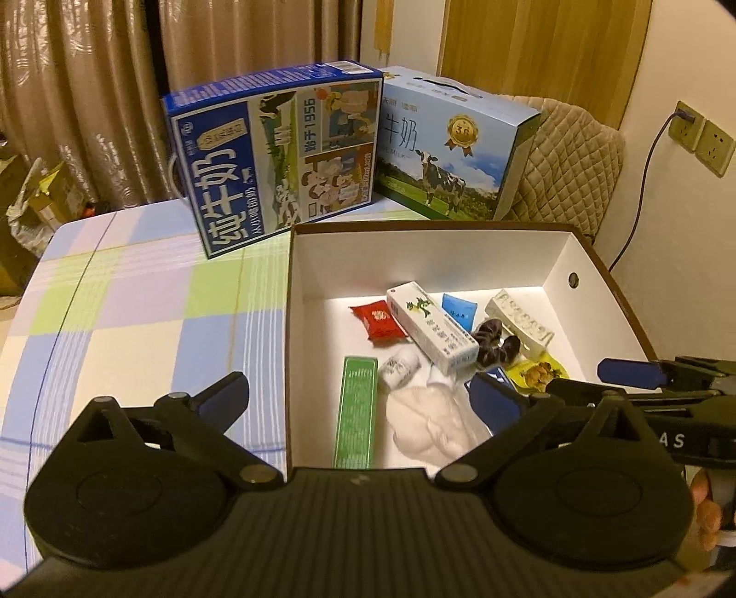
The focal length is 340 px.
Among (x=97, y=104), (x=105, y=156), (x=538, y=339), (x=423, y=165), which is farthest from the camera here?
(x=105, y=156)

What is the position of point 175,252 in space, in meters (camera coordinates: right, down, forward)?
(-0.279, -0.060, 0.466)

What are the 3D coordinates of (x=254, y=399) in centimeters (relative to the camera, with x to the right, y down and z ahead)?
(-10.9, 11.0, 33.0)

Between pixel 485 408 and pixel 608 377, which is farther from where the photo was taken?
pixel 608 377

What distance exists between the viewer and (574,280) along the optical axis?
14.69 inches

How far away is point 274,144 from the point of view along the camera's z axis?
0.390 m

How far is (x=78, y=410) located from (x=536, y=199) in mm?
844

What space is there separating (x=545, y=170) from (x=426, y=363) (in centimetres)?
49.1

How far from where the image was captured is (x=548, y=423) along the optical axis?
0.075 meters

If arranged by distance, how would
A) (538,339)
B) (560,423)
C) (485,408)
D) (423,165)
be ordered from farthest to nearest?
(423,165) → (538,339) → (485,408) → (560,423)

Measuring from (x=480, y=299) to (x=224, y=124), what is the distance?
38.1 cm

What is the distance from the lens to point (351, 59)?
110.1 cm

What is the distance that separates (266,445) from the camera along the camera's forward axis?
300 mm

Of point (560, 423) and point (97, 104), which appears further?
point (97, 104)

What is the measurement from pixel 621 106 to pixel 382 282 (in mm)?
738

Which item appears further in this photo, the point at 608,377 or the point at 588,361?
the point at 588,361

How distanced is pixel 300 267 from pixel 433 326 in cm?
15.6

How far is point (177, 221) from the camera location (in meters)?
0.514

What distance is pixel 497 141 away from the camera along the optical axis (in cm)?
38.3

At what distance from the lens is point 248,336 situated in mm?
381

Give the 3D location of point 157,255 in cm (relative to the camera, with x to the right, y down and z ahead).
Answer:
(-31.1, -5.5, 45.9)

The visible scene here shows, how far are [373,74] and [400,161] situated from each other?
155 millimetres

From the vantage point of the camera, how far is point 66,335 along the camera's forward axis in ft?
1.145
